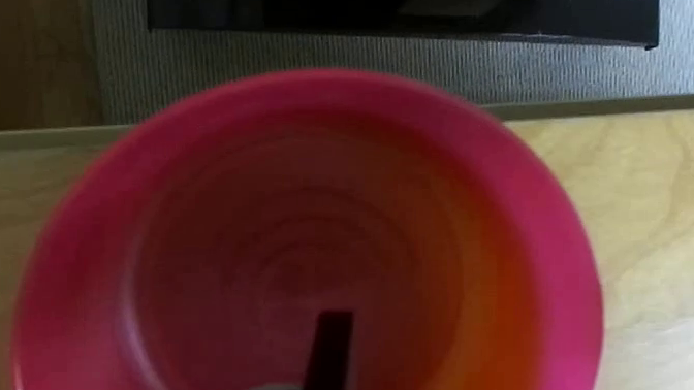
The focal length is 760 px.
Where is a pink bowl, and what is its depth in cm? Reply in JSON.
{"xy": [314, 191], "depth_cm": 18.1}
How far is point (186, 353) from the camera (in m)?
0.190
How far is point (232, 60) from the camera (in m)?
0.941
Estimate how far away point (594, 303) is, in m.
0.166
